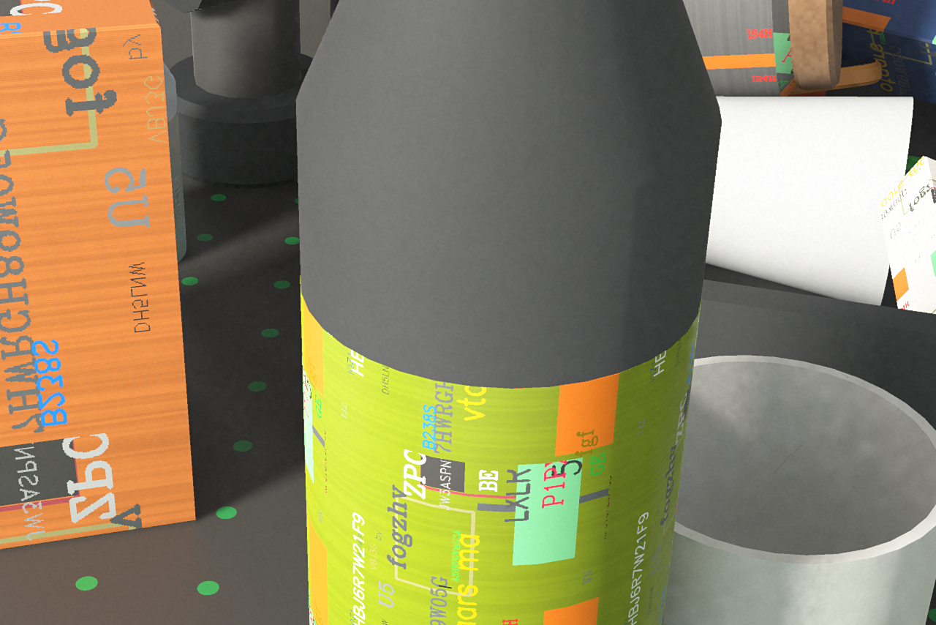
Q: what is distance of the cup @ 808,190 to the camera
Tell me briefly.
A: From the lens, the cup @ 808,190 is about 55.7 centimetres away.
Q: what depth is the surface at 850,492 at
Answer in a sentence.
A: The distance from the camera to the surface at 850,492 is 43.2 centimetres.
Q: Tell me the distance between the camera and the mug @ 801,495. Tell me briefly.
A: Measured from the camera, the mug @ 801,495 is 44.2 centimetres away.
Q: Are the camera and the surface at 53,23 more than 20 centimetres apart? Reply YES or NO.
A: YES.
